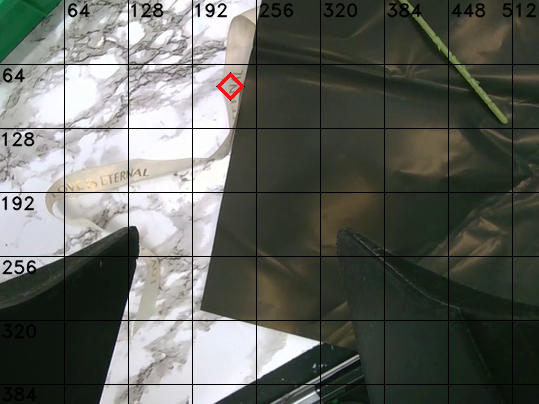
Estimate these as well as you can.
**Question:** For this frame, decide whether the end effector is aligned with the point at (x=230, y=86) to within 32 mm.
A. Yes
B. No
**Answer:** B.

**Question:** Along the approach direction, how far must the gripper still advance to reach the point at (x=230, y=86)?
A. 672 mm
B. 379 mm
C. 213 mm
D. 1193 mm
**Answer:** C.

